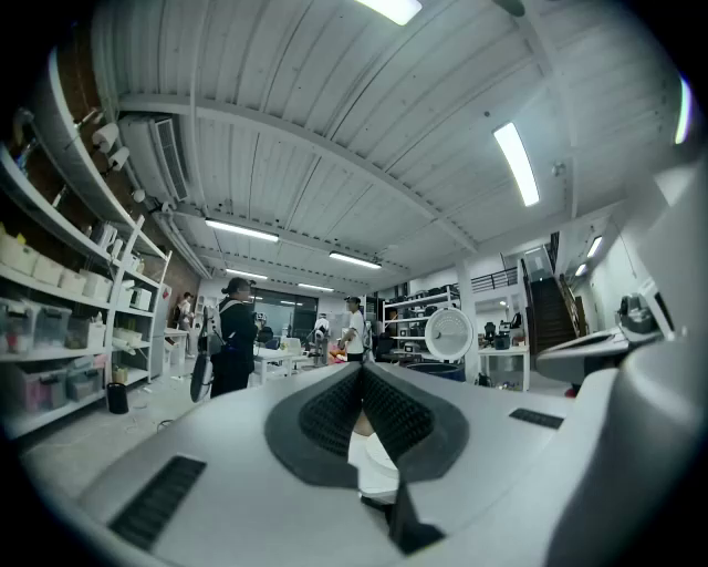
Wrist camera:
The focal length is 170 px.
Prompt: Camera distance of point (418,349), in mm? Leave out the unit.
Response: 3575

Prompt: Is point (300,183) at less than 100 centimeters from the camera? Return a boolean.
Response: false

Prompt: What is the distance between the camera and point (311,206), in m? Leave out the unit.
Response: 2.354

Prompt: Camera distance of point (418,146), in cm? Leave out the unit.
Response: 139.7

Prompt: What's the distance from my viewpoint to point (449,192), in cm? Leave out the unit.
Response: 192.6

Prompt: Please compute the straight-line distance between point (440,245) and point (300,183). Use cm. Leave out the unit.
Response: 284.7

